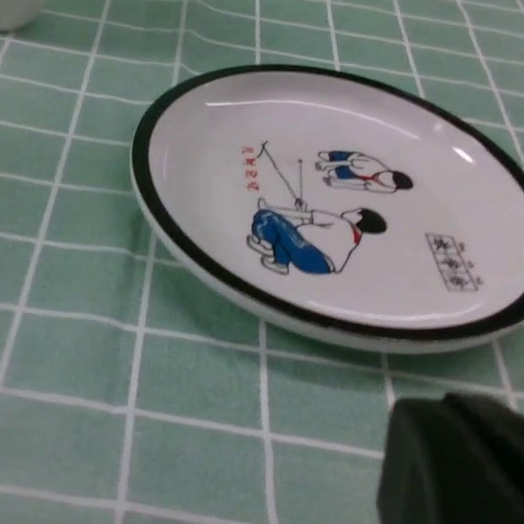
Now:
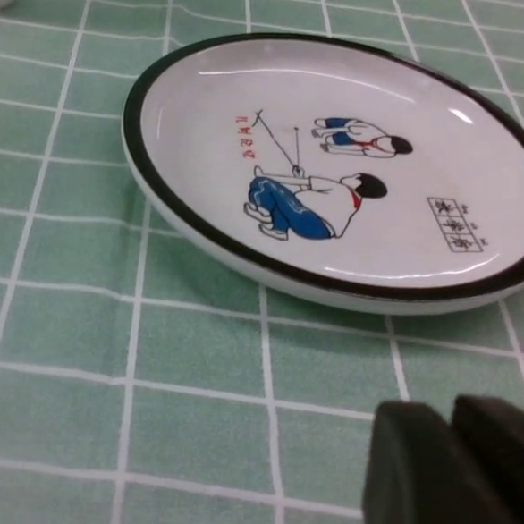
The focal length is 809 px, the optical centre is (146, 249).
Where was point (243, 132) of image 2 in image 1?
[248, 163]
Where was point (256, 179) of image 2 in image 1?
[259, 211]
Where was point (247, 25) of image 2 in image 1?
[256, 52]
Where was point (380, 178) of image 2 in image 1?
[380, 213]
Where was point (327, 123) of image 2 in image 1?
[331, 156]
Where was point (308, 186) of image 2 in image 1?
[309, 220]
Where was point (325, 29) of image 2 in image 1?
[333, 57]
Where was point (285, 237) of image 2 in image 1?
[286, 271]
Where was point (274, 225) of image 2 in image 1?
[275, 259]
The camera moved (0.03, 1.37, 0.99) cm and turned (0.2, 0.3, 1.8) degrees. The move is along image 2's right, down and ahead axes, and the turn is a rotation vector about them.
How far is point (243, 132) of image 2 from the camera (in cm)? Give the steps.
Same point in image 1: (248, 163)
Lens distortion: small
Without the rotation = (248, 163) rotated by (-0.2, -0.3, -1.8) degrees = (241, 163)
Parallax in y = 163 - 132 = 31 px
Pixels from centre = 163 - 249 = -86 px
Depth = (focal length × move down - pixels from centre × move ahead) / parallax = (809 × 1.37 - (-86) × 0.99) / 31 = (1108.33 - (-85.14)) / 31 = 1193.47 / 31 = 38.5 cm
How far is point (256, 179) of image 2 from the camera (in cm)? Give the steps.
Same point in image 1: (259, 211)
Lens distortion: small
Without the rotation = (259, 211) rotated by (-0.2, -0.3, -1.8) degrees = (253, 210)
Parallax in y = 210 - 179 = 31 px
Pixels from centre = 210 - 249 = -39 px
Depth = (focal length × move down - pixels from centre × move ahead) / parallax = (809 × 1.37 - (-39) × 0.99) / 31 = (1108.33 - (-38.61)) / 31 = 1146.94 / 31 = 37.0 cm
